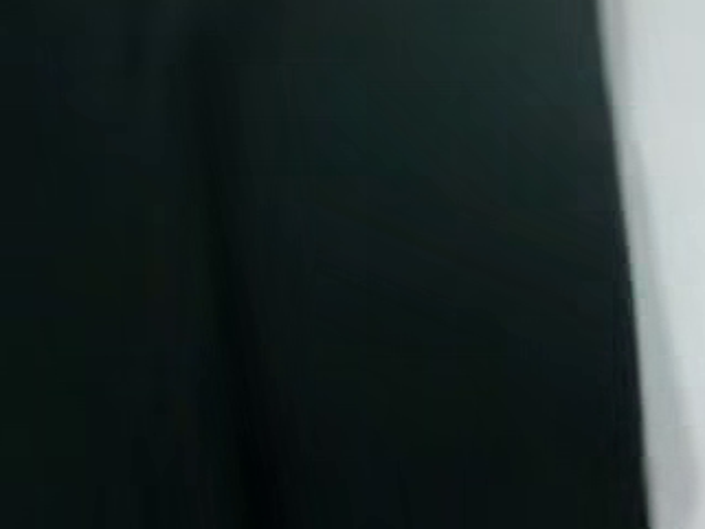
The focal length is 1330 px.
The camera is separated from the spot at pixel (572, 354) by 25.4 centimetres.
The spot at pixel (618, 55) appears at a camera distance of 26.1 centimetres.
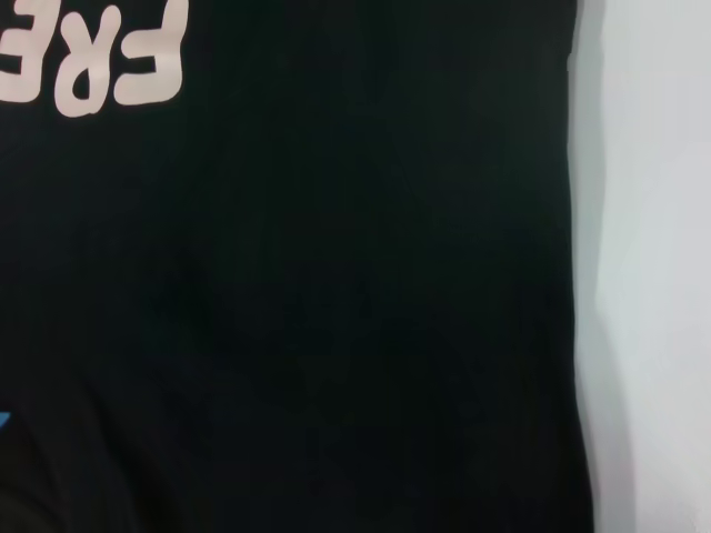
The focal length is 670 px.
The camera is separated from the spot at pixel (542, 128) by 21.7 centimetres.
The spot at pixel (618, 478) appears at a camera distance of 19.7 centimetres.
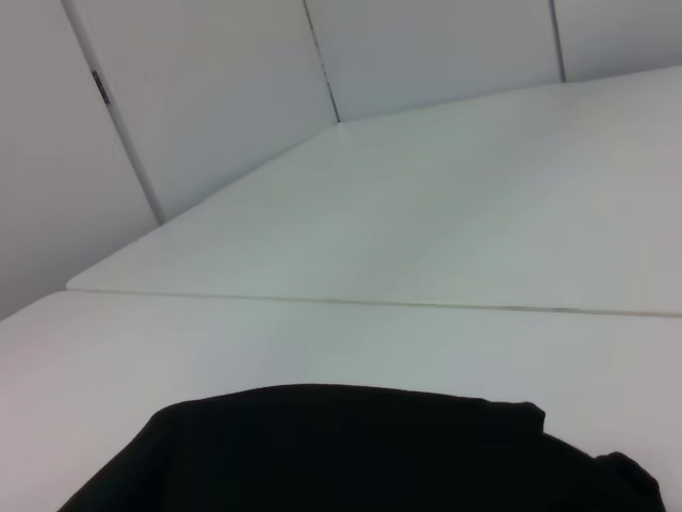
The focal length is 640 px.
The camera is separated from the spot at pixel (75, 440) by 41.7 centimetres.
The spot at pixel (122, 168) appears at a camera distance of 84.9 centimetres.
